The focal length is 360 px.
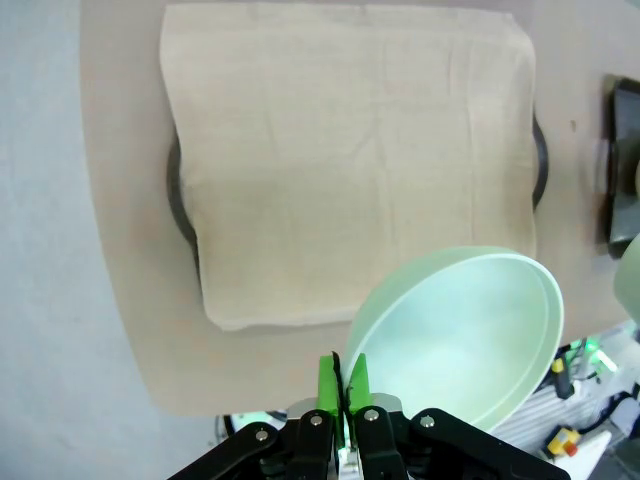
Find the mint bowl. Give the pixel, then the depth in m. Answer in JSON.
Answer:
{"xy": [470, 335], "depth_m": 0.174}

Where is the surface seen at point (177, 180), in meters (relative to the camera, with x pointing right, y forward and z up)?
(-0.136, 0.326, 0.062)

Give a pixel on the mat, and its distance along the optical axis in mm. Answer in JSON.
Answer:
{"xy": [350, 161], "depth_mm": 366}

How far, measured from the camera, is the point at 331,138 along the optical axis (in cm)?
35.8

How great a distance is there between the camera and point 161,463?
5.064ft

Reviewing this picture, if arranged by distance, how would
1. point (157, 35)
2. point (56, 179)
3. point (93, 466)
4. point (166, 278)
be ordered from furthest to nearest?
1. point (93, 466)
2. point (56, 179)
3. point (166, 278)
4. point (157, 35)

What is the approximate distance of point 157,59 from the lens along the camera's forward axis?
0.314 meters

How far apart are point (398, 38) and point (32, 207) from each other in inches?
55.00

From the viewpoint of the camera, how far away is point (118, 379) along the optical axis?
4.401 ft

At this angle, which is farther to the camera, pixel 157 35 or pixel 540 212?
pixel 540 212

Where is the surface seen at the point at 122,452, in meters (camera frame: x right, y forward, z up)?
(-1.039, 1.495, -1.090)

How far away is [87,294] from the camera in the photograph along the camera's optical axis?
47.47 inches

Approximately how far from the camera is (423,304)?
0.541 feet

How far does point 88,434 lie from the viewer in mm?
1433

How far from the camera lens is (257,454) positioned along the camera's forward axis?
91mm

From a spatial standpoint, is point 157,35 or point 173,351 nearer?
point 157,35

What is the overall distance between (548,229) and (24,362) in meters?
2.005

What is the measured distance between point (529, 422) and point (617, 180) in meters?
0.671

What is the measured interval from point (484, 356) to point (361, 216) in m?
0.232
